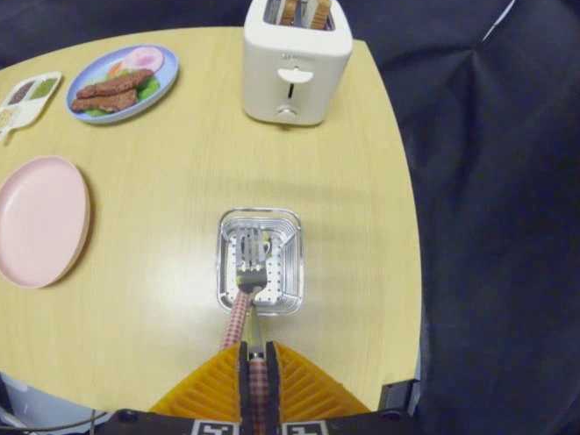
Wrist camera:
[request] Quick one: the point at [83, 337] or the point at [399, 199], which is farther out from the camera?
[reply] the point at [399, 199]
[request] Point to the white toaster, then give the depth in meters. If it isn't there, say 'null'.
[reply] [296, 65], 0.27 meters
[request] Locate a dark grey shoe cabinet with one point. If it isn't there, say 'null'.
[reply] null
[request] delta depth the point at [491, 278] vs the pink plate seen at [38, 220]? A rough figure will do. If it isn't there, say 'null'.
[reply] roughly 0.29 meters
